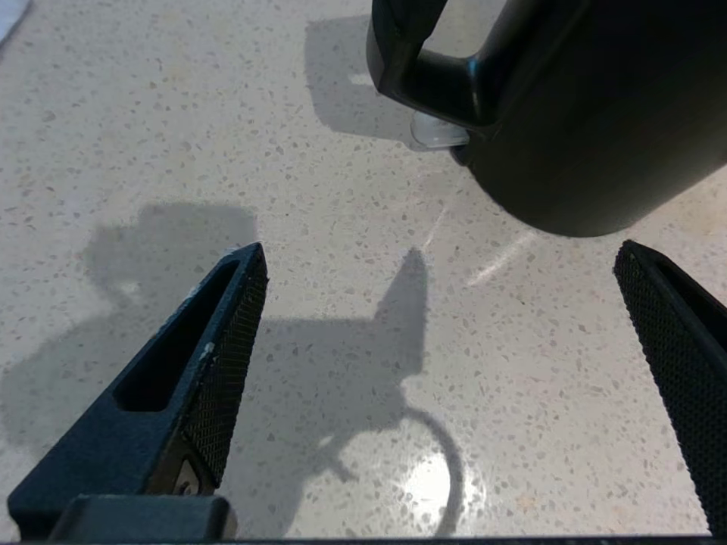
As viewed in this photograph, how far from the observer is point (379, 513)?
229mm

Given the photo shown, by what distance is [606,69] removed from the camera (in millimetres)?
164

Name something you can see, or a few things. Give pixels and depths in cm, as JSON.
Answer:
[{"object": "kettle", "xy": [618, 113], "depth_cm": 17.8}]

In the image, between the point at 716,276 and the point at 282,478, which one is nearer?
the point at 282,478

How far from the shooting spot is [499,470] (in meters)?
0.237

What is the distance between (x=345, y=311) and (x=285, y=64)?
0.472ft

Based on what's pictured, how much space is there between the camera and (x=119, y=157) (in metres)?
0.259

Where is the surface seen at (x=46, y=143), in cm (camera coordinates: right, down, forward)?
(-15.9, -6.5, 25.8)

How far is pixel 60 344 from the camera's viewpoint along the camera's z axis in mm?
237

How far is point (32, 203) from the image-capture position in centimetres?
25.0

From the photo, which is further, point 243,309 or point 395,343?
point 395,343

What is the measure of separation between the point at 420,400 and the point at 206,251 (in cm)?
13.1

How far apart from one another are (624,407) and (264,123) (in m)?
0.247

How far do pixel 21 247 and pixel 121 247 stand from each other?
0.045 metres

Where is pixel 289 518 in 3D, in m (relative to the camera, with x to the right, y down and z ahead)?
(-0.034, 0.114, 0.226)

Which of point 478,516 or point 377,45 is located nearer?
point 377,45

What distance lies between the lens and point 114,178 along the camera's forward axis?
25.6 centimetres

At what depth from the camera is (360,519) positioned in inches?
8.98
